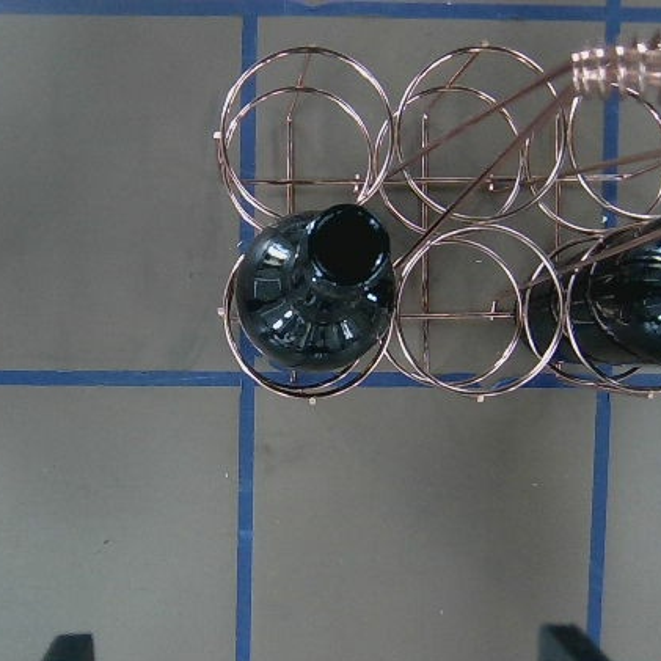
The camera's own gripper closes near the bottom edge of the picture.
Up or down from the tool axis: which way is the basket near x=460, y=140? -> Up
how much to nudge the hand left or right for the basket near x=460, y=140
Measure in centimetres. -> Right 11.9cm
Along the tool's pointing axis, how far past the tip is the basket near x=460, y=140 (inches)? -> Roughly 13.0in
